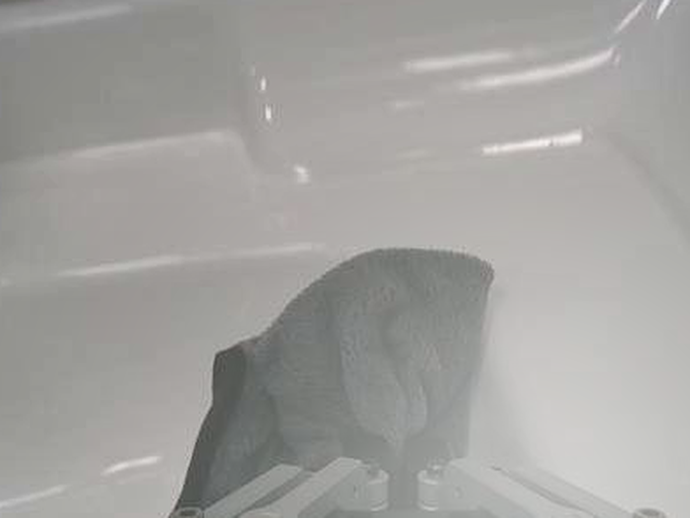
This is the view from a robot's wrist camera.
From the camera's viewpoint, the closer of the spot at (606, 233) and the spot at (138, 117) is the spot at (606, 233).
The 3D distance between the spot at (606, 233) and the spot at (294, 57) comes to 16.6cm.
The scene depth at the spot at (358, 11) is 32.4cm.
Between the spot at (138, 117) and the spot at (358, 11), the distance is 11.8cm.
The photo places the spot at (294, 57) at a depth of 33.4cm.
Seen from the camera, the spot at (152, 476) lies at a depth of 32.9cm.
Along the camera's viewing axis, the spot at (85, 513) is 32.3cm out.
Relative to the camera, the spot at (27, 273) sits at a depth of 30.3cm.
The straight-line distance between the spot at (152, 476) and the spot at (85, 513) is 3.5cm.
